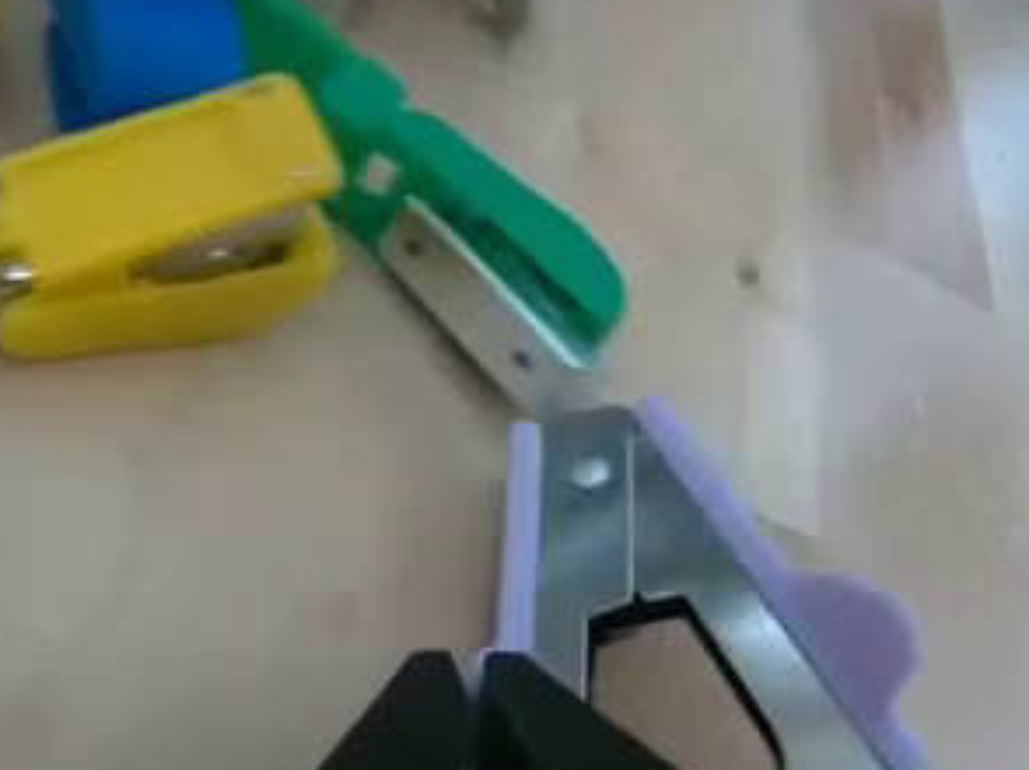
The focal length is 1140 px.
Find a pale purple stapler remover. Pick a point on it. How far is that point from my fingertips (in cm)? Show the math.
Where the fingertips would meet: at (480, 702), depth ≈ 11.0 cm
Pale purple stapler remover: at (635, 547), depth ≈ 12.6 cm
Ahead = object depth - fingertip depth = 12.6 - 11.0 = 1.6 cm
Right of the fingertips ≈ 1.9 cm
Down from the fingertips ≈ -1.4 cm
Total distance = √(ahead² + right² + down²) = √(1.6² + 1.9² + (-1.4)²) = 2.9 cm
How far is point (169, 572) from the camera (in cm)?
11.6
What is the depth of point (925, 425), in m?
0.185
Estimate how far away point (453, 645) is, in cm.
12.6
